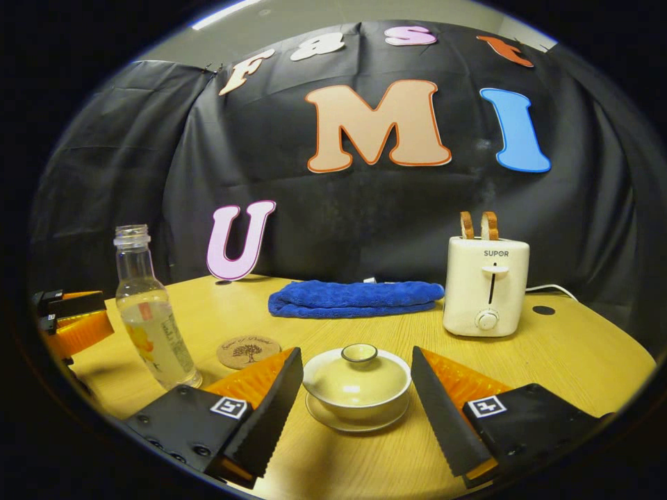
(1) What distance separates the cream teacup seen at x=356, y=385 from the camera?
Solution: 0.134 m
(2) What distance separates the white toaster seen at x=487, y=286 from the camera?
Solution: 0.260 m
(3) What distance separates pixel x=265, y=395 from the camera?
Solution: 0.082 m
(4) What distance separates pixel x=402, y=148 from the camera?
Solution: 0.511 m
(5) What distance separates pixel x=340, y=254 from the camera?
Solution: 0.671 m
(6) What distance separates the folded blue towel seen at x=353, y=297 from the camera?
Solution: 0.448 m
